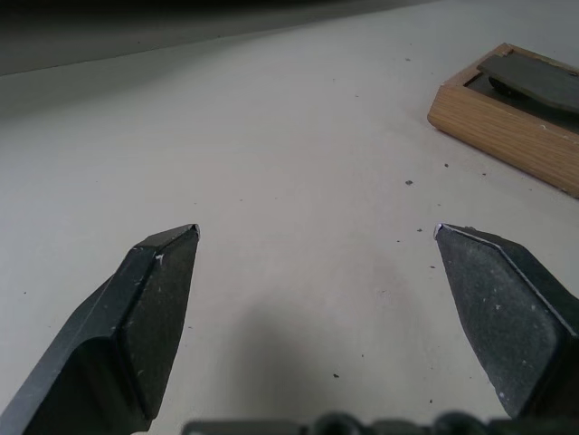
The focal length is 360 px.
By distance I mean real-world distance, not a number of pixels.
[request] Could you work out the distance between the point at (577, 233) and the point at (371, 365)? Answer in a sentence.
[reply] Taking depth into account, the point at (577, 233) and the point at (371, 365) are 137 mm apart.
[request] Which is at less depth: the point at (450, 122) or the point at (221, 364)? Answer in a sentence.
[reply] For the point at (450, 122) versus the point at (221, 364), closer to the camera is the point at (221, 364).
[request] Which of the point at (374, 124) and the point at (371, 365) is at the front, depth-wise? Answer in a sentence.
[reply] Of the point at (374, 124) and the point at (371, 365), the shallower in depth is the point at (371, 365).
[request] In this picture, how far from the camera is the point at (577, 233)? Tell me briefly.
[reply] The camera depth at the point at (577, 233) is 176 mm.
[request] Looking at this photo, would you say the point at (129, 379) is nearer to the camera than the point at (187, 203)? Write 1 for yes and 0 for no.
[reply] 1
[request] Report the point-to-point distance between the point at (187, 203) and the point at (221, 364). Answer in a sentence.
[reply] Taking depth into account, the point at (187, 203) and the point at (221, 364) are 76 mm apart.
